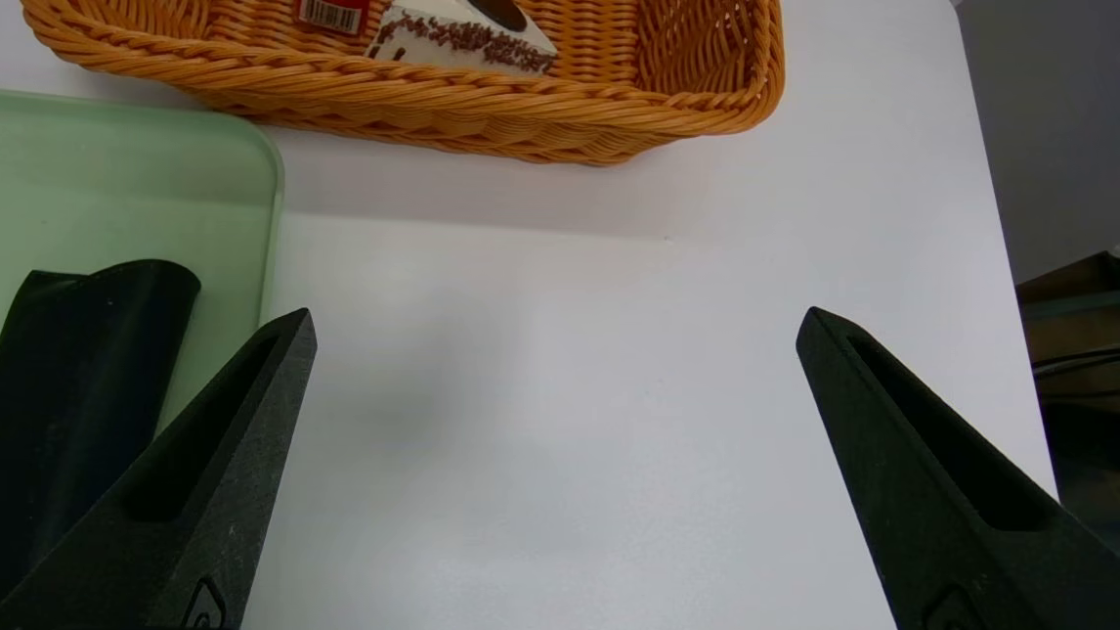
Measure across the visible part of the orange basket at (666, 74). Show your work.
True size ≈ 24.2 cm
Edge pixels: (166, 82), (783, 82)
Size in the image = 783 - 166 = 617 px
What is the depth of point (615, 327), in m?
0.318
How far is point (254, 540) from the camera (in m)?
0.094
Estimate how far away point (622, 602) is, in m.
0.281
